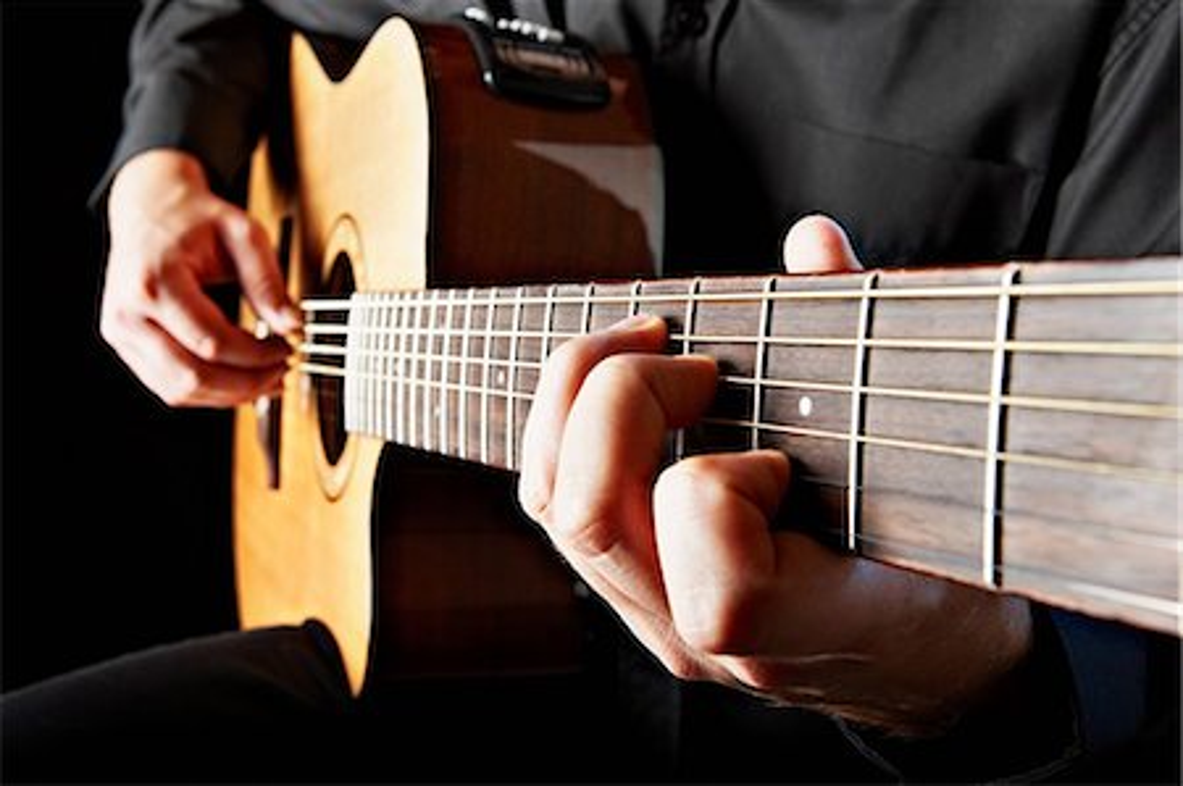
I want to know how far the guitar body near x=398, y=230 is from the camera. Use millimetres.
Somewhere near 861 millimetres.
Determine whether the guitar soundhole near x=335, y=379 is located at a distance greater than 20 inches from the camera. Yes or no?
yes
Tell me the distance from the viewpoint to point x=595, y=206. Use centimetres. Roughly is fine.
85 centimetres.
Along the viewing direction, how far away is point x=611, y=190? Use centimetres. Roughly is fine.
The depth is 85 centimetres.
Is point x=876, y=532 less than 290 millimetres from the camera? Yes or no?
no
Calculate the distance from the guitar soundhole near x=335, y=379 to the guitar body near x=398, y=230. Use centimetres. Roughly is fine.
I get 9 centimetres.
